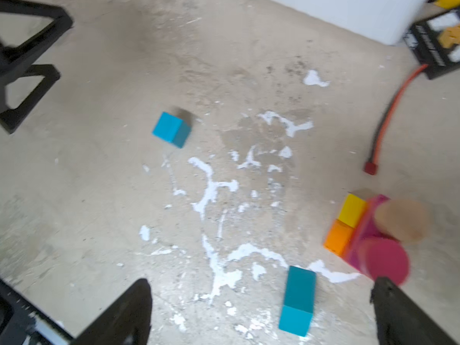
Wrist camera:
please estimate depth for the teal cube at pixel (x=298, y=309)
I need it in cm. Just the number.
24.4

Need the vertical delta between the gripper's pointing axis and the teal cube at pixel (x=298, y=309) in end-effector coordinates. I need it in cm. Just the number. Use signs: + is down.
+15.1

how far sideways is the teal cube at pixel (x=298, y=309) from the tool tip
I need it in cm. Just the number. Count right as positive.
+3.7

